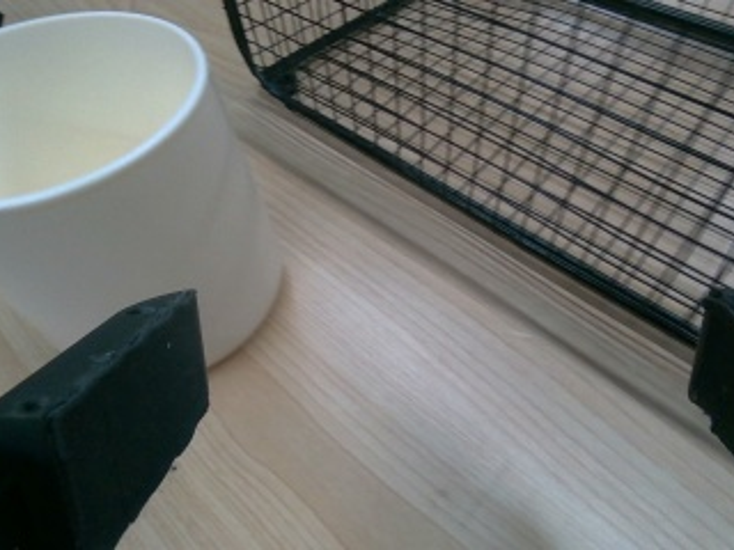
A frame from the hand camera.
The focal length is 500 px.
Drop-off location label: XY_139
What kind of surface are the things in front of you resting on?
They are resting on a light wood-grain surface.
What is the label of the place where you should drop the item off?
The drop-off location label is XY_139.
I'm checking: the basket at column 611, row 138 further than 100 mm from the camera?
Yes.
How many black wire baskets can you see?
I can see one black wire basket.
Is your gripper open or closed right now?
My gripper is open.
